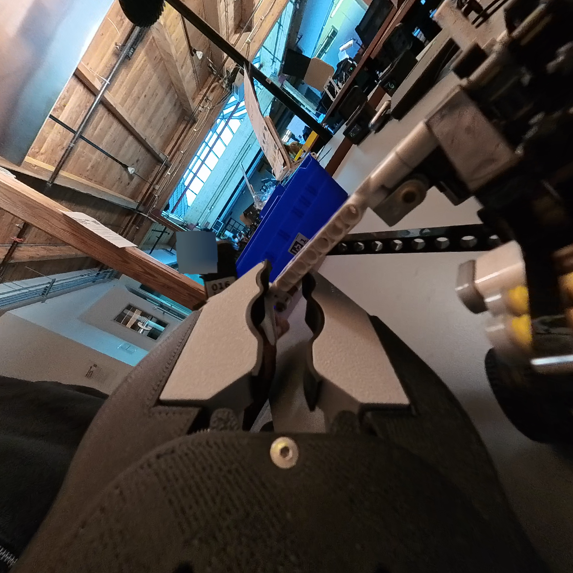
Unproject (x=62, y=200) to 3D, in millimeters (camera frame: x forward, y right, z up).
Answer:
(3667, -3413, 1301)

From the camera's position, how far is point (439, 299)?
0.15m

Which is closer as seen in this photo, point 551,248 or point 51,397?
point 551,248

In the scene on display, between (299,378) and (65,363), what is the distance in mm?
4553

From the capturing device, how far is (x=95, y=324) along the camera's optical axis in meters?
3.96

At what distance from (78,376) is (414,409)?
185.58 inches

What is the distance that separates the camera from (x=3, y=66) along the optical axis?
5.231ft

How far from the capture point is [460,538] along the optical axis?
0.129ft

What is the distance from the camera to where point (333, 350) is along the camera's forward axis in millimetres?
78

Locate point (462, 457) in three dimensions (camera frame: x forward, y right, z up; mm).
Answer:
(53, 39, -38)

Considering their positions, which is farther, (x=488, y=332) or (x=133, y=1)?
(x=133, y=1)

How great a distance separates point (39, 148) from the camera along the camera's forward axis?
2.94 metres

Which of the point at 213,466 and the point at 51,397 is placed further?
the point at 51,397

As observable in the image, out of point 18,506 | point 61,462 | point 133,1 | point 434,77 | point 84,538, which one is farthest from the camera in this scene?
point 133,1

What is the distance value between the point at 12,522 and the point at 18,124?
8.365 ft

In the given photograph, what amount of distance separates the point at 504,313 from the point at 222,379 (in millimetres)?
73

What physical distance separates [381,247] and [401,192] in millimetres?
33

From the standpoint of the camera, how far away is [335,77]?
7.806ft

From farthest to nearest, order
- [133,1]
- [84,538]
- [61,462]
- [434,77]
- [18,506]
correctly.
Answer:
[133,1], [434,77], [61,462], [18,506], [84,538]

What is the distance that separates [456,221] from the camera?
0.18 meters

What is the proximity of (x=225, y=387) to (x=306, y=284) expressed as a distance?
7.1 cm

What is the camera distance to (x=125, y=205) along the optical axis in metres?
4.87

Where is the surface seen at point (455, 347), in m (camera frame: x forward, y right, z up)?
(0.127, 0.089, -0.032)
